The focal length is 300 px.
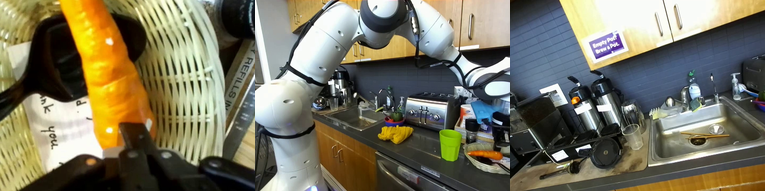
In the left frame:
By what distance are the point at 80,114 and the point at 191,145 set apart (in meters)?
0.080

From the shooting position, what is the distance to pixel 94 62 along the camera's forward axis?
162 mm

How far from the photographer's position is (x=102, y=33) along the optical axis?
156 mm

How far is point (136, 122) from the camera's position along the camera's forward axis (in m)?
0.171

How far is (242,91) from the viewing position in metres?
0.237

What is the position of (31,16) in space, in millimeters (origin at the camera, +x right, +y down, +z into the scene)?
(-63, -52, 189)

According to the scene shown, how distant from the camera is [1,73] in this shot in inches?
7.36

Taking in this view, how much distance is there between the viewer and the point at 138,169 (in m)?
0.116

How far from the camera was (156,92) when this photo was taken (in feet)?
0.704

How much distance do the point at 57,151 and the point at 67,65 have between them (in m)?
0.070

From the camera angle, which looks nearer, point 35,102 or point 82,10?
point 82,10

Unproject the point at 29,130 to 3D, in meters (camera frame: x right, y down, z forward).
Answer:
(-0.074, 0.027, 0.215)

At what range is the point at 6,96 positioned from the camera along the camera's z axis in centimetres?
16.5

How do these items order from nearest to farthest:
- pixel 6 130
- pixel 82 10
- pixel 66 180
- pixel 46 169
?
pixel 66 180
pixel 82 10
pixel 6 130
pixel 46 169

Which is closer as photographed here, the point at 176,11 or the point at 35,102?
the point at 176,11

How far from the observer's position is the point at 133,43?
0.626ft

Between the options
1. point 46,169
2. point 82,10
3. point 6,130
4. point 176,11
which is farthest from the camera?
point 46,169

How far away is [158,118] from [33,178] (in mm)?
105

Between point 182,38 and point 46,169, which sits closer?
point 182,38

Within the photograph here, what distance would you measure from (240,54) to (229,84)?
0.98 inches

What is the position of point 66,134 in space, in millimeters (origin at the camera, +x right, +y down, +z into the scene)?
(-45, 29, 214)

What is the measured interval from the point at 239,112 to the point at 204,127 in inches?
1.67

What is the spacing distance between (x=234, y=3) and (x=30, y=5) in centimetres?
12.3
